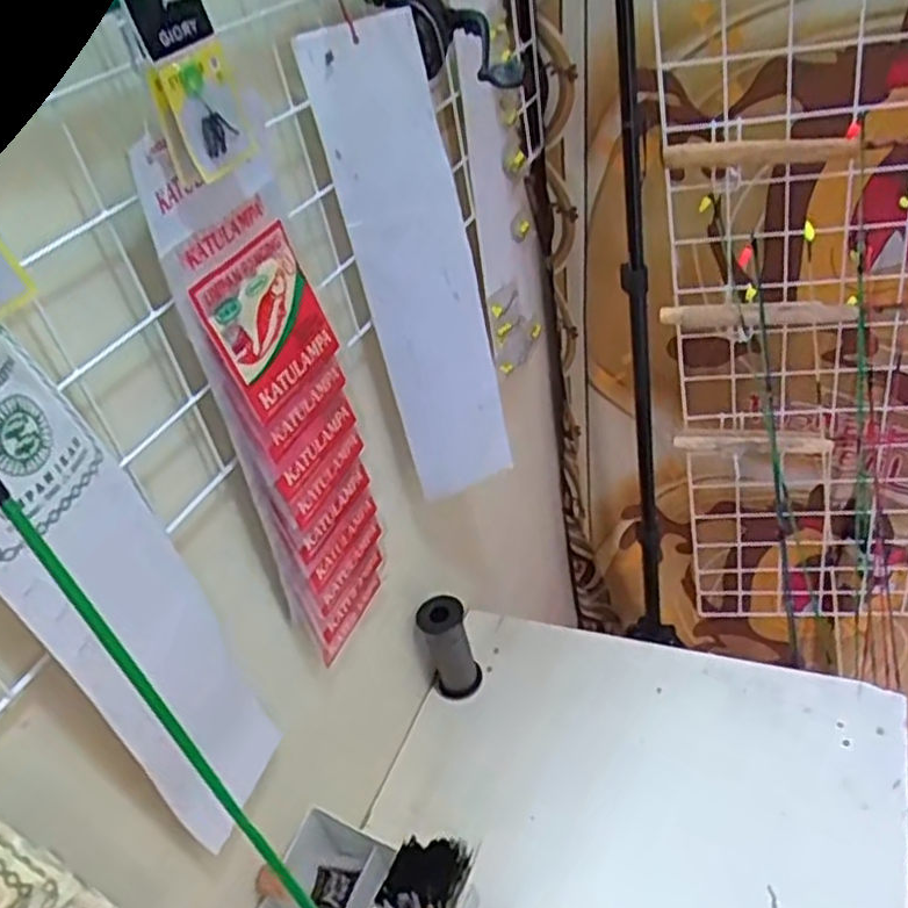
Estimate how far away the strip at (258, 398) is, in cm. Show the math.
Opposite edges: (146, 136), (340, 653)
Physical size ≈ 39.5 cm
Size in the image = √((340 − 146)² + (653 − 136)²) = 552 px
Focal length ≈ 810 px
Depth = focal length × physical size / size in the image = 810 × 39.5 / 552 = 58.0 cm
